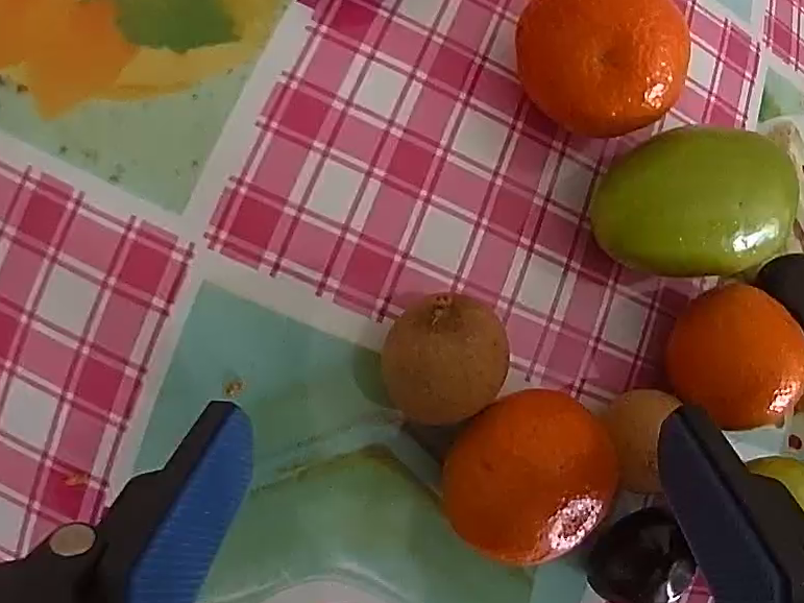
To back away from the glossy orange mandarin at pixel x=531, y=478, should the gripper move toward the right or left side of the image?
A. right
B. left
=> B. left
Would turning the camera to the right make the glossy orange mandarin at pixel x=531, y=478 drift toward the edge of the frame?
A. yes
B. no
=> B. no
